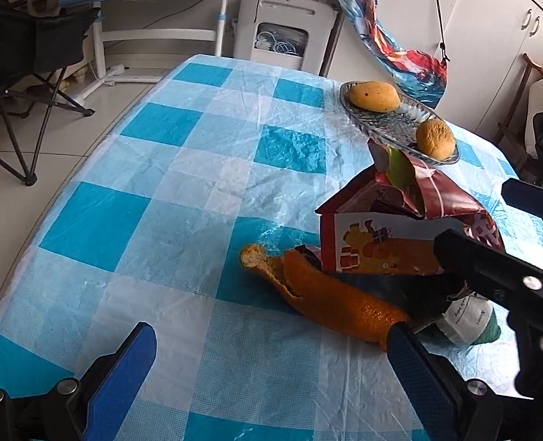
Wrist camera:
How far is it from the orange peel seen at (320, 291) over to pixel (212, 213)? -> They're about 0.08 meters apart.
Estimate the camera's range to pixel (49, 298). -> Approximately 0.11 meters.
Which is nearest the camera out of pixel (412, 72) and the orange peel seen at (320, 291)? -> That would be the orange peel seen at (320, 291).
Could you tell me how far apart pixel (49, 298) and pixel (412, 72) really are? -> 1.21 meters or so.
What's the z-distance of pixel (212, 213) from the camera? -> It's 0.17 meters away.
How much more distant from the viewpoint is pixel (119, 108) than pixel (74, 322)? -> The gap is 0.89 meters.
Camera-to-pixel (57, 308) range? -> About 0.11 meters.
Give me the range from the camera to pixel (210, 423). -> I'd say 0.10 meters.
